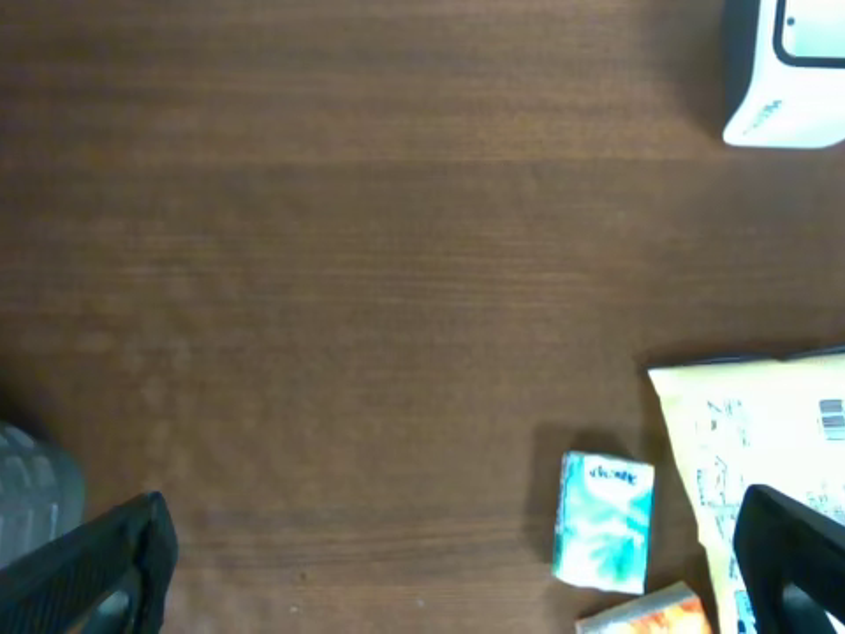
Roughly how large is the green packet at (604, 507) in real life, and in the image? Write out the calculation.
Actual span ≈ 7.6 cm
Edges: (597, 586), (609, 456)
Apparent span = √((609 - 597)² + (586 - 456)²) = 131 px
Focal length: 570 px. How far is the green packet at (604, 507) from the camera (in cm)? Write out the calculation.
Depth = focal length · actual span / apparent span = 570 · 7.6 / 131 = 33.1 cm
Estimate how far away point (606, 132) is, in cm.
41.3
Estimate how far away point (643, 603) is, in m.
0.349
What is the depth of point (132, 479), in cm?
36.6
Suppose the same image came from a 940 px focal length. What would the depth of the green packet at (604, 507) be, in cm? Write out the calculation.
Depth = focal length · actual span / apparent span = 940 · 7.6 / 131 = 54.5 cm
